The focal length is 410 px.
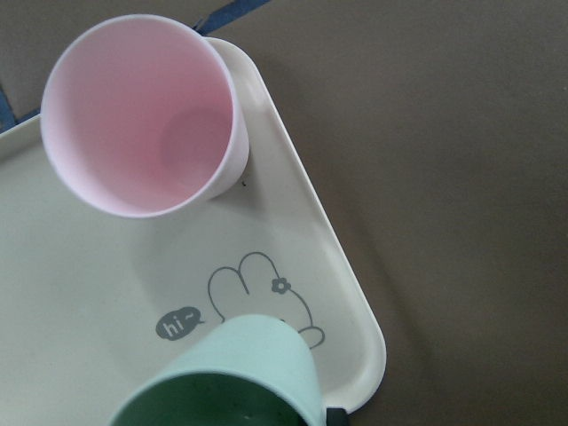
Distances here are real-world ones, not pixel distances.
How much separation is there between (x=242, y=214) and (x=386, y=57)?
12.0 cm

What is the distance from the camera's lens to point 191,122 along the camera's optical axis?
9.18 inches

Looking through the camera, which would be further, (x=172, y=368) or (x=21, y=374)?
(x=21, y=374)

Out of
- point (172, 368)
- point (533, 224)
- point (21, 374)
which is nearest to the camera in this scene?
point (172, 368)

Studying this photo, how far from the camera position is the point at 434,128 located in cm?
22.8

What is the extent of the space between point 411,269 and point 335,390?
80 millimetres

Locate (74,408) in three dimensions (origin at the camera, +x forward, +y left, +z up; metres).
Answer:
(0.243, 0.125, -0.117)

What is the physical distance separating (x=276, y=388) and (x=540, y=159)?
0.18 m

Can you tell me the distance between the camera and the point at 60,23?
9.70 inches

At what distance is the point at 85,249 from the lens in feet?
0.79

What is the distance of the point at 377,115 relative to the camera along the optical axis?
231 millimetres

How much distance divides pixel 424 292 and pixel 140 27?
190 millimetres

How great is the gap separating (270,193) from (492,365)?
0.508 ft

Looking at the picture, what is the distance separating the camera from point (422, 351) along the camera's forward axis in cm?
22.8

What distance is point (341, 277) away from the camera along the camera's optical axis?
0.754ft

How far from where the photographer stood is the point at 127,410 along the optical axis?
15.7 centimetres

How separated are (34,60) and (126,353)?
0.18 metres

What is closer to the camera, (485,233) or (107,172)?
(107,172)

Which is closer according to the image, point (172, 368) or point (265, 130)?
point (172, 368)

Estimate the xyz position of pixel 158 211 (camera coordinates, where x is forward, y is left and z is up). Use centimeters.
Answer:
(15.4, 4.8, 0.0)

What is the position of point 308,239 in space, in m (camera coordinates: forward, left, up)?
(0.232, -0.013, -0.016)

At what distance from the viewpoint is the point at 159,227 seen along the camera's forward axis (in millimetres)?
239

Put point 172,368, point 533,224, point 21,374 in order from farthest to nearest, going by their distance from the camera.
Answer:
point 21,374, point 533,224, point 172,368
